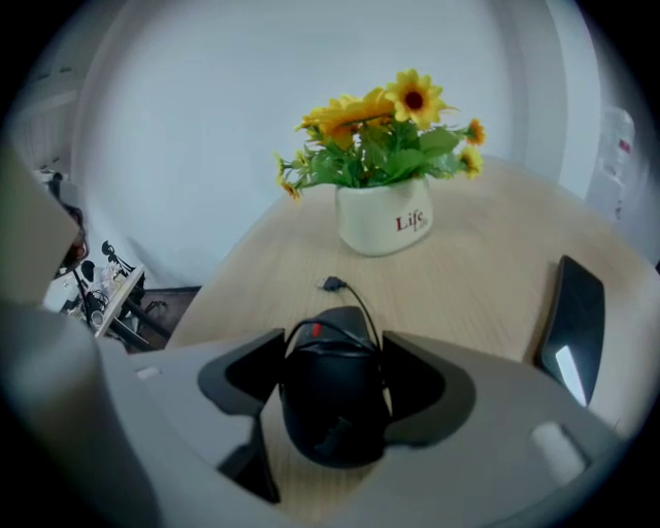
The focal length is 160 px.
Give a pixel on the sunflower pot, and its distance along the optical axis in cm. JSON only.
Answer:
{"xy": [384, 217], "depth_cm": 14.7}

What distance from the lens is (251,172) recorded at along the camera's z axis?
67.0 centimetres

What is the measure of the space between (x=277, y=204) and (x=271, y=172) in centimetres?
36.5

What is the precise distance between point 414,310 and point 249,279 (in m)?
0.208

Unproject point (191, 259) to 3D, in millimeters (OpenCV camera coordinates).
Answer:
(-1337, -22, 1187)

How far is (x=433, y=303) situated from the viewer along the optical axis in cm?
11.6

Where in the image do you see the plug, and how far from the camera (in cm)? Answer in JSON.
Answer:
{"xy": [332, 284], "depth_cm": 15.8}

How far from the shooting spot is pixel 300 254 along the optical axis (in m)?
0.219

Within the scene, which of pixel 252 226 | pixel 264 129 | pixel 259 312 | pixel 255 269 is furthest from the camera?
pixel 264 129

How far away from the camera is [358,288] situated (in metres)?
0.151

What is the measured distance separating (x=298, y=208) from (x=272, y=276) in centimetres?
22.2

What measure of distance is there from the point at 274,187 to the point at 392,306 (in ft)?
2.635

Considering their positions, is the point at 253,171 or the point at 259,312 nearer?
the point at 259,312

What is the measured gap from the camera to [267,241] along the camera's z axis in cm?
27.8

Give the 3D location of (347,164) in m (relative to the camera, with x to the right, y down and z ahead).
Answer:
(0.015, -0.099, 0.143)

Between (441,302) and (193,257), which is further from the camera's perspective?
(193,257)

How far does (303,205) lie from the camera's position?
0.366 m

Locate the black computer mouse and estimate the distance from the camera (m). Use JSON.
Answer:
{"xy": [332, 397], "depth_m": 0.076}

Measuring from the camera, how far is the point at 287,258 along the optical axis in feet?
0.724

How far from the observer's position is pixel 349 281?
6.32 inches
